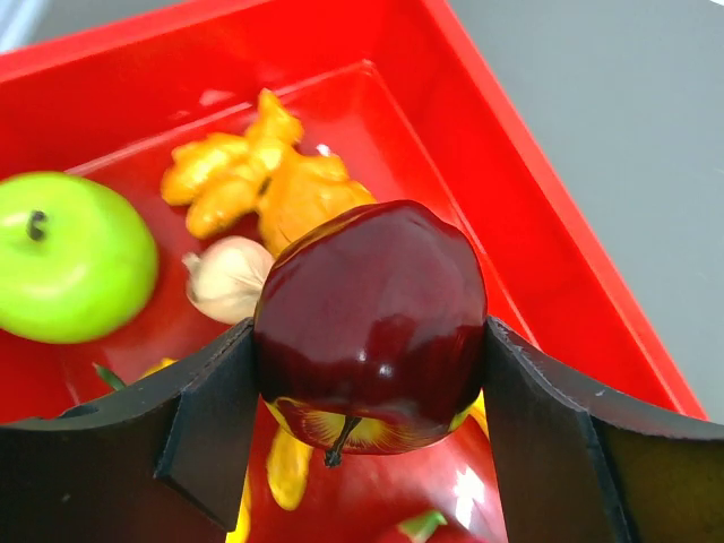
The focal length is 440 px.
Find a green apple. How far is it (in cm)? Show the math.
Location: (68, 272)
Endpoints: (79, 177), (79, 342)
Size in pixels = 342 - 177 = 165 px
Real size: about 7.6 cm
Distance = focal length * real size / size in pixels = 440 * 7.6 / 165 = 20.3 cm
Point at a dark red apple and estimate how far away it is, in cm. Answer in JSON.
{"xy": [373, 306], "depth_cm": 11.7}
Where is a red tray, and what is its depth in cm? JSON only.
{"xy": [566, 260], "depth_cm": 23.6}
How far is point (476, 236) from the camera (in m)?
0.295
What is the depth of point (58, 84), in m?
0.210
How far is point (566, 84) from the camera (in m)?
0.348
